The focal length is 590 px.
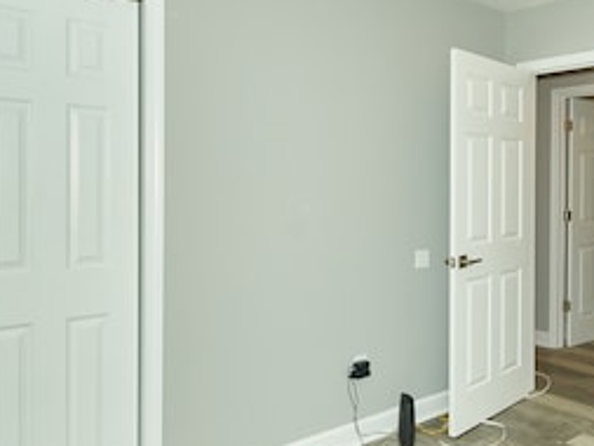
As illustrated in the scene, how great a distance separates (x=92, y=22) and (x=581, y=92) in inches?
147

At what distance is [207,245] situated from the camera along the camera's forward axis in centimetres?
275

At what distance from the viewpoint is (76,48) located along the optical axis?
249 cm

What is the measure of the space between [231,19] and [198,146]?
1.95 feet

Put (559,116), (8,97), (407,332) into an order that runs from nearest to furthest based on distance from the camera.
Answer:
(8,97) → (407,332) → (559,116)

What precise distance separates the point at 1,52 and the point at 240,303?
133 cm

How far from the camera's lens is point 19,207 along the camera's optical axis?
8.03ft

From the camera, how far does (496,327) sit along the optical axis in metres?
3.34

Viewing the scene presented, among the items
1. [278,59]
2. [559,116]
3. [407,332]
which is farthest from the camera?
[559,116]

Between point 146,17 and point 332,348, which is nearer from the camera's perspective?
point 146,17

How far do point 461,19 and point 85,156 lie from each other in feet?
7.47

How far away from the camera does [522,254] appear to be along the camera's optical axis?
3491 millimetres

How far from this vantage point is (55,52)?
2.45m

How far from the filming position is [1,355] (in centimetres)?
246

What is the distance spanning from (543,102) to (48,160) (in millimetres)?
3851

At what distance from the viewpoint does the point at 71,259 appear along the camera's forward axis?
2.54m

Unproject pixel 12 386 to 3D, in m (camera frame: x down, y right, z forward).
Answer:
(0.58, -0.97, 2.48)

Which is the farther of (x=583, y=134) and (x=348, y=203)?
(x=583, y=134)

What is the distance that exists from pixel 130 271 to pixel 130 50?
89 centimetres

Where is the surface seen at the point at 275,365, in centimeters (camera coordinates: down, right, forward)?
(67, -6, 295)

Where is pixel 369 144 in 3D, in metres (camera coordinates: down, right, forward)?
(-0.43, 0.42, 3.18)

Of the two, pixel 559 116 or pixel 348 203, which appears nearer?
pixel 348 203

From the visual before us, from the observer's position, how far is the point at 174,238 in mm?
2677
